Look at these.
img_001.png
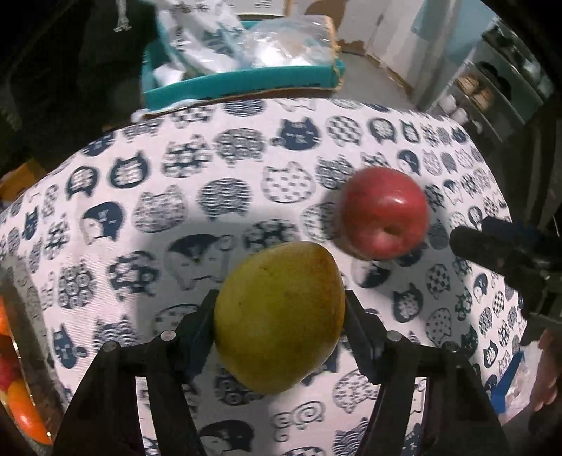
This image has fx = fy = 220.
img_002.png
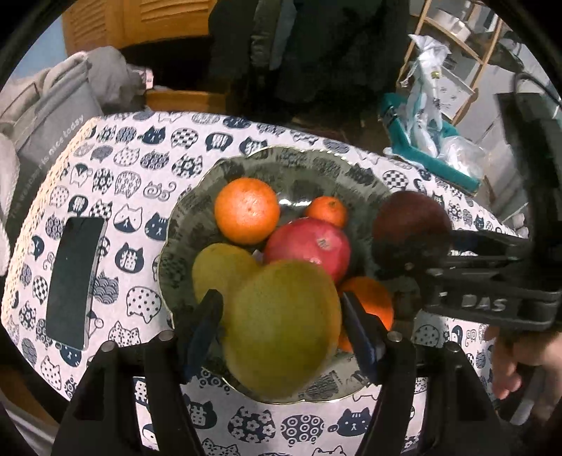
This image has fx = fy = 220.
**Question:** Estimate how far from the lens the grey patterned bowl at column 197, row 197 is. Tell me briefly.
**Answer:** 20.3 cm from the camera.

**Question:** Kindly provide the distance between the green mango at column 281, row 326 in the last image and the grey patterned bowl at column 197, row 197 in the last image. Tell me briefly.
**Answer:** Around 16.9 cm.

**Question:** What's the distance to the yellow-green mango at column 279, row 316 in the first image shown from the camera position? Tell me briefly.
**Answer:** About 7.6 cm.

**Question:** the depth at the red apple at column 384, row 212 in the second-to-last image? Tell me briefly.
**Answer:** Depth: 11.8 cm.

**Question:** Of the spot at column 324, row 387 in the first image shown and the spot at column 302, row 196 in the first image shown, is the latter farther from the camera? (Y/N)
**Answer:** Y

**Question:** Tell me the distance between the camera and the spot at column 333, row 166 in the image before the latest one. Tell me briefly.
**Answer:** It's 18.6 cm away.

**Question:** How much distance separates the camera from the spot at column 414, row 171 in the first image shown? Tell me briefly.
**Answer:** Somewhere near 20.8 cm.

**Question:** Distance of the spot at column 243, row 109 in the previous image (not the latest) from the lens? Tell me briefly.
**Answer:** Its depth is about 16.9 cm.

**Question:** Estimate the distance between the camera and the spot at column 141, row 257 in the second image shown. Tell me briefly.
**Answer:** 20.0 cm.

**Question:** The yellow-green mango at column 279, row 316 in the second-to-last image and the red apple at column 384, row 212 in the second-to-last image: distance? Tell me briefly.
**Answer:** 8.8 cm or so.

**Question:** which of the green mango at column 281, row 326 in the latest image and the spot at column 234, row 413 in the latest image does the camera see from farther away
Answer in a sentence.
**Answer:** The spot at column 234, row 413 in the latest image sits farther back.

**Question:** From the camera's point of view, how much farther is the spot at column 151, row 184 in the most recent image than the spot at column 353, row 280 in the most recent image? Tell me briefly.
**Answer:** Something like 6.3 cm.

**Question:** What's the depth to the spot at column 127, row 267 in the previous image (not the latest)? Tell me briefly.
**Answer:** It's about 12.2 cm away.

